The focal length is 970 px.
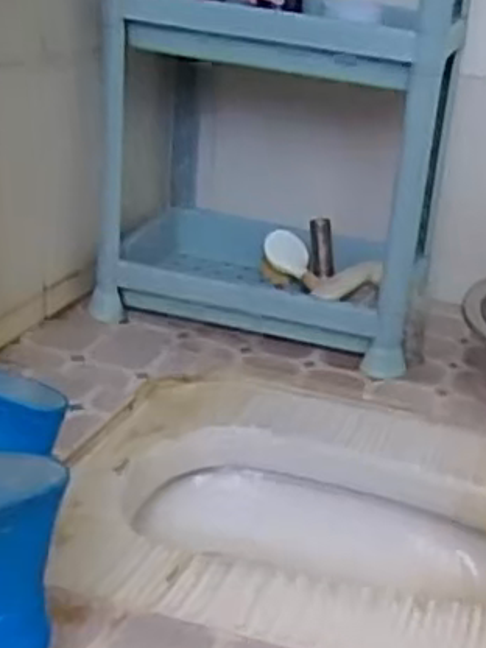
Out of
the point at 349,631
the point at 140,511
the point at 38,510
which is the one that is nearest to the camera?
the point at 38,510

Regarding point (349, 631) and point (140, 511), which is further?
point (140, 511)

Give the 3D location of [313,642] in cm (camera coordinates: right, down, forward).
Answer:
(5.0, 22.1, 67.2)

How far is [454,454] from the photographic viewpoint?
918mm

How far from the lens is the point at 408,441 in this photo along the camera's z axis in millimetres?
934

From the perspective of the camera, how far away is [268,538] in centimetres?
94.1

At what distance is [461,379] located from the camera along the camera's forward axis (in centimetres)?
105.4

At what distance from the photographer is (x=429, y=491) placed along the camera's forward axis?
35.05 inches

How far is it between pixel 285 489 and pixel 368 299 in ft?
0.88

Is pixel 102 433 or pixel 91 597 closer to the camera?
pixel 91 597

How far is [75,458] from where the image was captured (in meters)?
0.91

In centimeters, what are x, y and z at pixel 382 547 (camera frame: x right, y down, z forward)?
(13.2, 21.1, 90.9)

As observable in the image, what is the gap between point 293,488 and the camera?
946mm

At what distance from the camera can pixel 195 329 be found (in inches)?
44.70

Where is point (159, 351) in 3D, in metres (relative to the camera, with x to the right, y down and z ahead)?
(-0.092, 0.030, 1.099)

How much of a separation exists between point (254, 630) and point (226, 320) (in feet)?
1.63

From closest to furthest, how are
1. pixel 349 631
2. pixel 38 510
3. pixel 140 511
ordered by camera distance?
pixel 38 510, pixel 349 631, pixel 140 511

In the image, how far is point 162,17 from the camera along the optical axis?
3.390ft

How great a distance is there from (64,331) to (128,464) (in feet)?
0.91

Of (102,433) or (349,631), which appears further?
(102,433)

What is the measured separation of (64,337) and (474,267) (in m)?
0.52

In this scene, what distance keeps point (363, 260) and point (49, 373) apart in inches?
16.75

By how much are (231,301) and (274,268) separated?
19.2 cm
